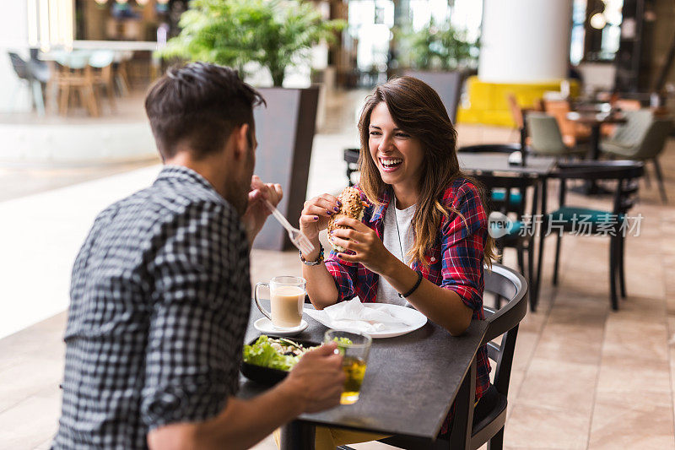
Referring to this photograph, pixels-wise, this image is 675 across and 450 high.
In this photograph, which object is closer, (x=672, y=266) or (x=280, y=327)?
(x=280, y=327)

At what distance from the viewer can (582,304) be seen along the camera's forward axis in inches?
181

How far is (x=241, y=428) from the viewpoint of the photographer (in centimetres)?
105

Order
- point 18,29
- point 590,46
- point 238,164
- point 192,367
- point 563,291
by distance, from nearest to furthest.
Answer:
point 192,367
point 238,164
point 563,291
point 18,29
point 590,46

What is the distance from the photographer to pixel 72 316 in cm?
114

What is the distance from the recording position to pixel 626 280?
516 centimetres

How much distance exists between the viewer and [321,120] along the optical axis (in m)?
14.0

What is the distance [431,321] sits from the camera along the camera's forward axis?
5.62ft

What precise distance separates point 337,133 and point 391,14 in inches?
586

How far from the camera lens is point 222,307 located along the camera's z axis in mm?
1030

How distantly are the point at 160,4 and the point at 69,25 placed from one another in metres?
12.1

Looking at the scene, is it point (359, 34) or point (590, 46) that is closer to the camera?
point (590, 46)

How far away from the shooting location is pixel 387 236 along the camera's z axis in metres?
2.02

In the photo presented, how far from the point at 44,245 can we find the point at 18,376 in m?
2.53

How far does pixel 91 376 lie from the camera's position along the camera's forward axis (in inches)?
41.7

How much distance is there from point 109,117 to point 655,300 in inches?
318

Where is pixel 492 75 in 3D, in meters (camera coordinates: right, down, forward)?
(2.80, -2.70, 13.08)

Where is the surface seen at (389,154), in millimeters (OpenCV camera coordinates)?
(140, -191, 1945)

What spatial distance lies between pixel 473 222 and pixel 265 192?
0.59 m

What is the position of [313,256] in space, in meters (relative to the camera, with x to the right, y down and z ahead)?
(-0.06, 0.08, 1.89)

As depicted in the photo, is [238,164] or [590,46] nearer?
[238,164]

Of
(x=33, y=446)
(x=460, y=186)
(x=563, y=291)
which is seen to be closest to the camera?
(x=460, y=186)

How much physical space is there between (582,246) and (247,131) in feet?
17.5
